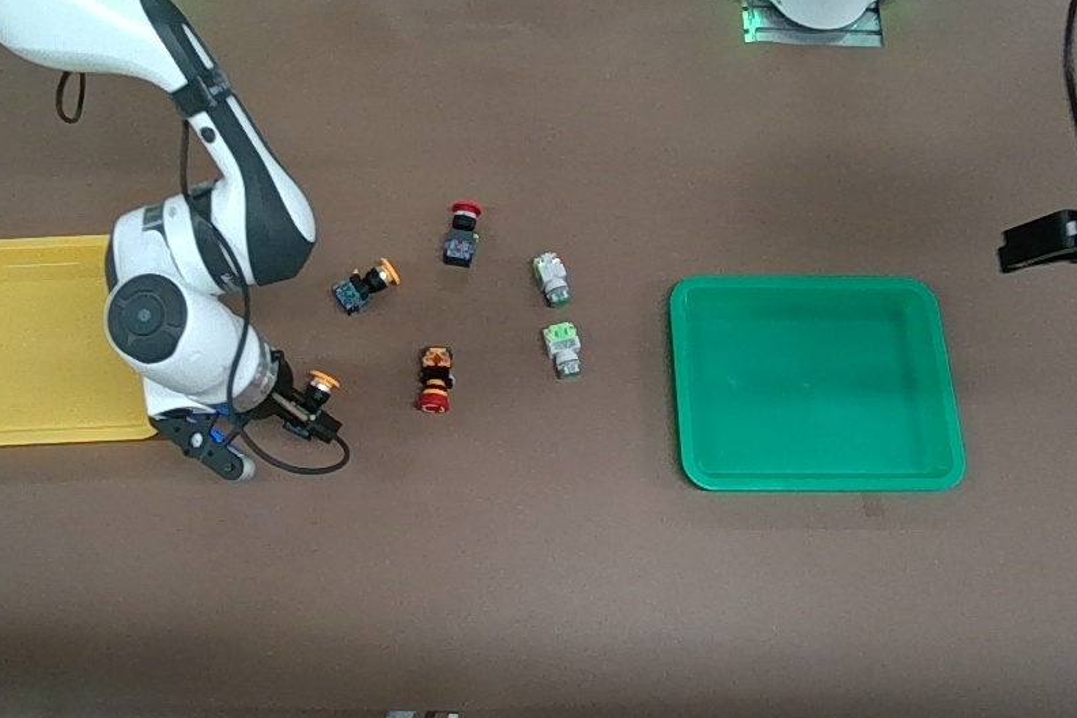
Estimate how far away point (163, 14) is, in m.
0.692
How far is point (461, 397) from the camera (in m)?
1.079
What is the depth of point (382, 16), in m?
1.243
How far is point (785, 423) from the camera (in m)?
1.067
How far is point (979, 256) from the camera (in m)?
1.141
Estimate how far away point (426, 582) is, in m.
1.010
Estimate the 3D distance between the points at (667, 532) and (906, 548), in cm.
27.7
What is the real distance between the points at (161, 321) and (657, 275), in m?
0.668
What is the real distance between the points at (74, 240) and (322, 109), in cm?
36.7
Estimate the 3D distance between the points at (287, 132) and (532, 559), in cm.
64.3
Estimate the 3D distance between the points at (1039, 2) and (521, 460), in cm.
100.6
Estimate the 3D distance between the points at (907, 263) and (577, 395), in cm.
46.7
